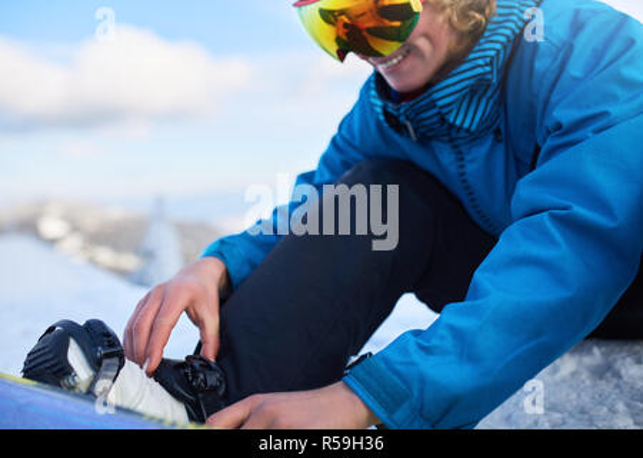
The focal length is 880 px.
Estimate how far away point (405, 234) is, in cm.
156.1
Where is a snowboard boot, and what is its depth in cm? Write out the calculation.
Pixel: (123, 377)
Endpoints: (33, 348), (222, 401)
Size in pixels = sqrt((222 - 33)^2 + (401 - 348)^2) = 196 px
Physical size: about 27.0 cm
Distance = focal length * physical size / size in pixels = 880 * 27.0 / 196 = 121.2 cm
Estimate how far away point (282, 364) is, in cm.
140.9
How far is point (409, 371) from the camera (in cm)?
112.3
